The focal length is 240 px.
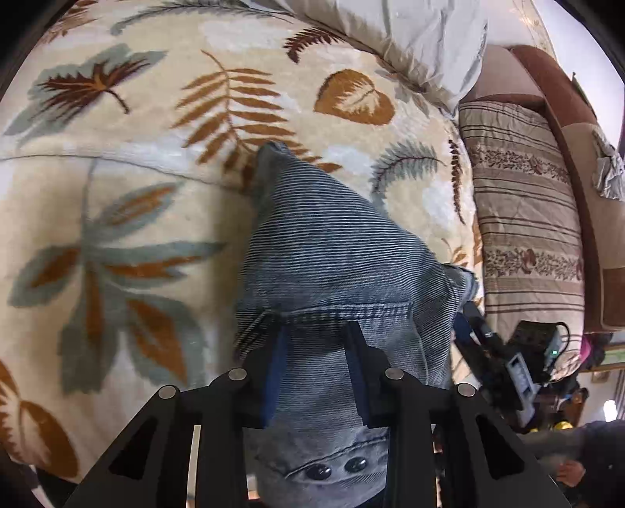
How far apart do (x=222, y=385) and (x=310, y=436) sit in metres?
0.070

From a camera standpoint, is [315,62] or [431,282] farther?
[315,62]

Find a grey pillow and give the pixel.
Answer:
(410, 35)

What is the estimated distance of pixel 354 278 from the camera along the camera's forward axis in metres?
0.132

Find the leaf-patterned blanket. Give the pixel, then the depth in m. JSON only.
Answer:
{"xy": [136, 156], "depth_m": 0.122}

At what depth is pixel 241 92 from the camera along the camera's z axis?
0.179 meters

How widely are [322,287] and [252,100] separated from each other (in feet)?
0.609

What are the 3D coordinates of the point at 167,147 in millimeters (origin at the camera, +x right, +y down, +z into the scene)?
(-104, -82, 136)

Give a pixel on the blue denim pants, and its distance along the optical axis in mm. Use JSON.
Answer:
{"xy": [335, 254], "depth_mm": 131}

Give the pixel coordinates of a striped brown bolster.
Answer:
(524, 219)

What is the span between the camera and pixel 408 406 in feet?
0.200

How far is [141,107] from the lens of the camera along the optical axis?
122 millimetres

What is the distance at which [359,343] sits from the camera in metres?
0.103

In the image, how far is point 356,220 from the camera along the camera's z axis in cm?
13.9

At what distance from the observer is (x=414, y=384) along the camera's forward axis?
0.072m

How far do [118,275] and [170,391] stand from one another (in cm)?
9.2

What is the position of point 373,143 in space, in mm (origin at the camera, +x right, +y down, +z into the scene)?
(77, -156, 283)

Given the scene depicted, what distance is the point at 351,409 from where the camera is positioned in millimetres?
116

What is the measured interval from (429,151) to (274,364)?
0.451m

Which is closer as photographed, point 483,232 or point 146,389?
point 146,389
